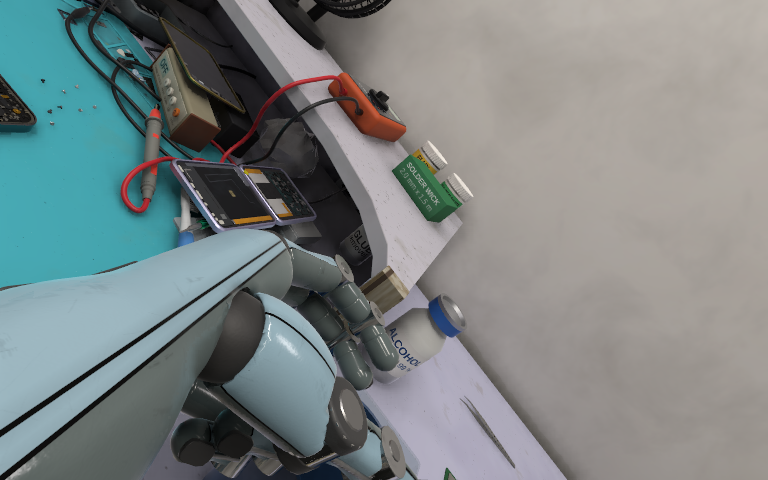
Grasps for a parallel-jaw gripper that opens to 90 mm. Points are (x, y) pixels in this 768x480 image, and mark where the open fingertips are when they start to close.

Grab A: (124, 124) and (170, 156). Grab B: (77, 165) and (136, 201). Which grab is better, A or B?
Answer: A

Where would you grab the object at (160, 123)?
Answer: [[116, 124], [177, 157]]

